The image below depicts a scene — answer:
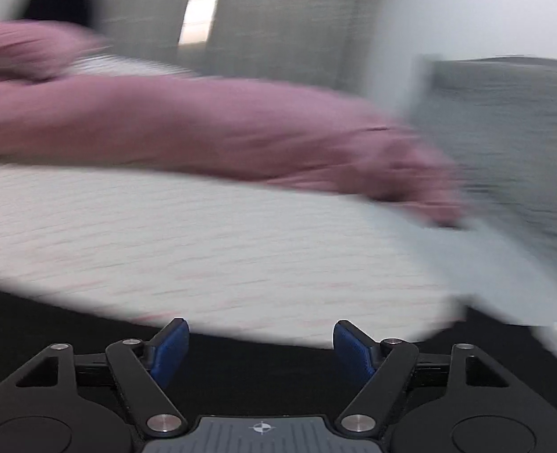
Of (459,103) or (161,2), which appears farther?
(161,2)

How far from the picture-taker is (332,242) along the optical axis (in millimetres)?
475

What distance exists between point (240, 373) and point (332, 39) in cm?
234.0

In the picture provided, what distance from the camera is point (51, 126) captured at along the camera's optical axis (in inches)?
17.85

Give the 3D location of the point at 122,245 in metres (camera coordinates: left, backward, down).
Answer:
(0.168, -0.331, 0.019)

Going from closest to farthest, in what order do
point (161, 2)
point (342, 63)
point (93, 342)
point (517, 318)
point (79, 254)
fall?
point (93, 342) < point (79, 254) < point (517, 318) < point (161, 2) < point (342, 63)

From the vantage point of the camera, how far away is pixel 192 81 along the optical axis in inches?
23.55

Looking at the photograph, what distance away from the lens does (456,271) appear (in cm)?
50.4

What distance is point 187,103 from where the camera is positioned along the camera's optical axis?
0.564 m

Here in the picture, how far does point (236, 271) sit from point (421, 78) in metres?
1.306

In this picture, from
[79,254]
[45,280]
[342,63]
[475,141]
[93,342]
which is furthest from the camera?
[342,63]

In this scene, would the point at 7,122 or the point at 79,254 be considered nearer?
the point at 79,254

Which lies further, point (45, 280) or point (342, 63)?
point (342, 63)

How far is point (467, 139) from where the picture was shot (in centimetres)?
94.6

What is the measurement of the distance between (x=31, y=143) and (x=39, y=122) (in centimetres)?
4.1

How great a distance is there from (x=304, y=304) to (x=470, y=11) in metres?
1.469

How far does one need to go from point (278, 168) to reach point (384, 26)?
158.5 cm

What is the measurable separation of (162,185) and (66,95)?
249mm

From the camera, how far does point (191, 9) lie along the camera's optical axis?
1774 mm

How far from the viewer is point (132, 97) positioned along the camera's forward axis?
0.515 m

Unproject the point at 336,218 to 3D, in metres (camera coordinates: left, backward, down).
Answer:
(-0.101, -0.568, -0.015)

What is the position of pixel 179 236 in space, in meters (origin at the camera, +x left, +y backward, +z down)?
(0.117, -0.381, 0.011)

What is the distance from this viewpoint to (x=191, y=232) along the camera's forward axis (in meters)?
0.398
